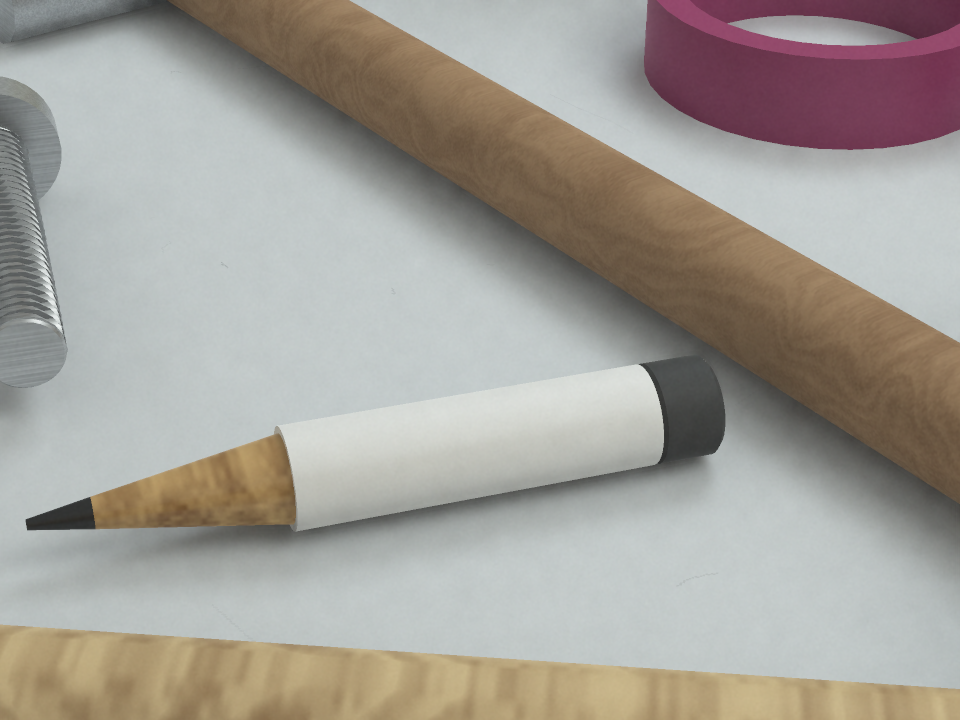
What is the distance between the marker near (x=428, y=453) and the spot at pixel (x=306, y=407), measured point to point? 0.046 m
Estimate the depth separation of the spot at pixel (x=379, y=11) relative to the spot at pixel (x=312, y=435). 0.206 m
Looking at this photo, what's the depth of the marker near (x=428, y=453)? 0.327 m
depth from camera for the spot at pixel (x=306, y=407) 0.365 m
Compute the depth of the spot at pixel (x=90, y=679) in camera coordinates. 0.264 m
